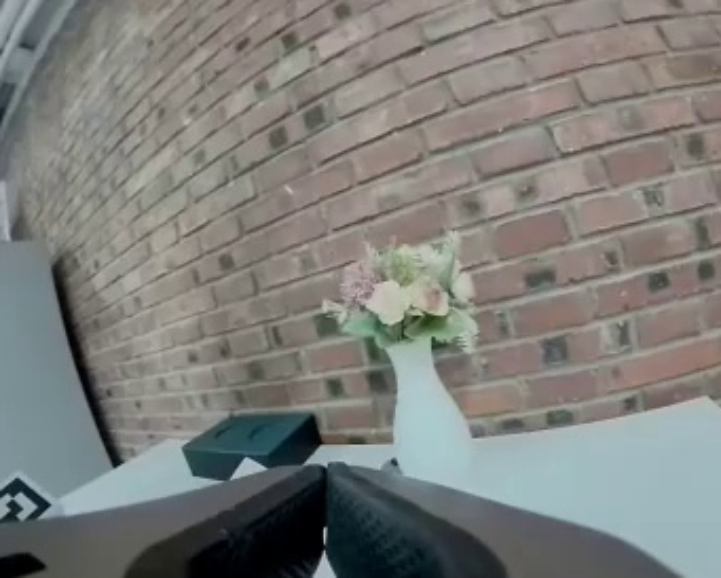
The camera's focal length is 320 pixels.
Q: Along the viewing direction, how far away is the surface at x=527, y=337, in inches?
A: Approximately 18 in
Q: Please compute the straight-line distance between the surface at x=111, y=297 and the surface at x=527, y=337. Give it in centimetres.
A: Approximately 109 cm
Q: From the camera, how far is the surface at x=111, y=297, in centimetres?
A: Approximately 82 cm
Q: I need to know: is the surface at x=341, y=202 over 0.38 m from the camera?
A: Yes
